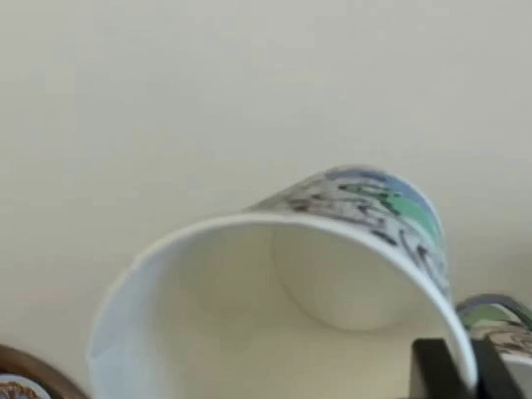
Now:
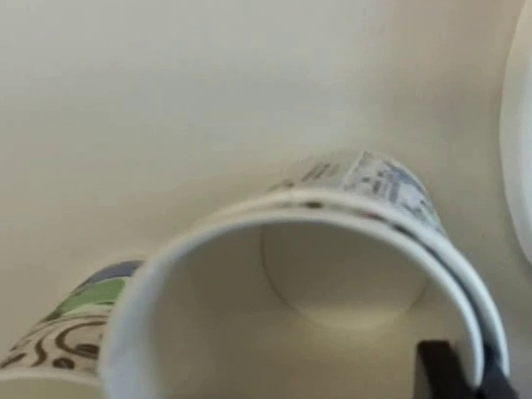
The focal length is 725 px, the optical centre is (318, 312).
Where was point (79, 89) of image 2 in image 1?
[464, 175]
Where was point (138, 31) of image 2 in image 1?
[511, 136]
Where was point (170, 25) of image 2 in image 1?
out of view
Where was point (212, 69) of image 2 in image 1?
out of view
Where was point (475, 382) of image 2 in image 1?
on the gripper
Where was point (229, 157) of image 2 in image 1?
out of view
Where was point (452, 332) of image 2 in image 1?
moved
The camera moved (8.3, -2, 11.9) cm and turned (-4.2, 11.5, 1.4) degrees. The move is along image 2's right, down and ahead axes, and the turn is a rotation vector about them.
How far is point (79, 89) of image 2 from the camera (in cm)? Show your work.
Same point in image 1: (464, 175)
Lens distortion: small
With the camera's turn undone = (464, 175) rotated by (4.2, -11.5, -1.4) degrees = (314, 120)
Parallax in x = 314 - 79 = 235 px
Pixels from centre = 314 - 318 = -4 px
Depth = (focal length * move right - pixels from centre * move ahead) / parallax = (725 * 8.3 - (-4) * 11.9) / 235 = (6017.5 - (-47.6)) / 235 = 6065.1 / 235 = 25.8 cm
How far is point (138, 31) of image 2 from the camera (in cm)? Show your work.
Same point in image 1: (511, 136)
Lens distortion: small
With the camera's turn undone = (511, 136) rotated by (4.2, -11.5, -1.4) degrees = (359, 82)
Parallax in x = 359 - 138 = 221 px
Pixels from centre = 359 - 318 = 41 px
Depth = (focal length * move right - pixels from centre * move ahead) / parallax = (725 * 8.3 - 41 * 11.9) / 221 = (6017.5 - 487.9) / 221 = 5529.6 / 221 = 25.0 cm
